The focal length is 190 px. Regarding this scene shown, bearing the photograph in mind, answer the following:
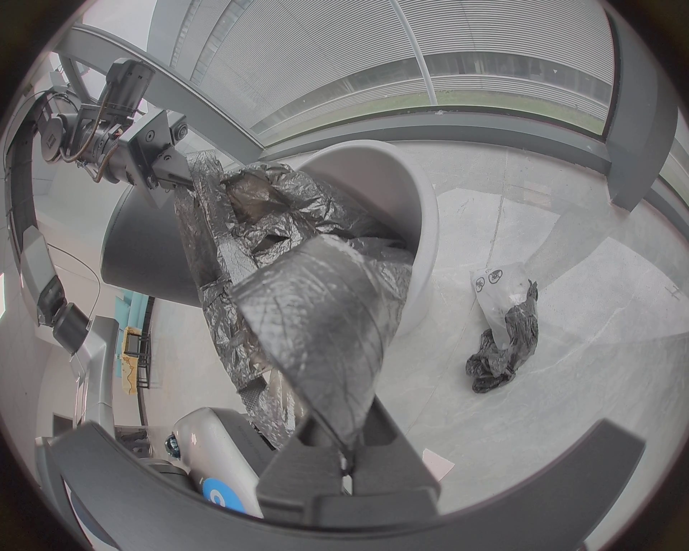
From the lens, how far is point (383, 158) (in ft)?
0.487

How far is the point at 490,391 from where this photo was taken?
210mm

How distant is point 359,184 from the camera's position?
0.196 m

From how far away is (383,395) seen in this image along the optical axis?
299 mm

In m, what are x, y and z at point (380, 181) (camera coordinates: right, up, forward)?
(0.038, 0.098, 0.178)

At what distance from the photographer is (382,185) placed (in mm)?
181

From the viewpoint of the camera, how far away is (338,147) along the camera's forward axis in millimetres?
167

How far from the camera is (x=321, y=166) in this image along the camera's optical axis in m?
0.189

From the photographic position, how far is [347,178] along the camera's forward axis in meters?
0.195

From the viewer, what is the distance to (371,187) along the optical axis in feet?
0.633
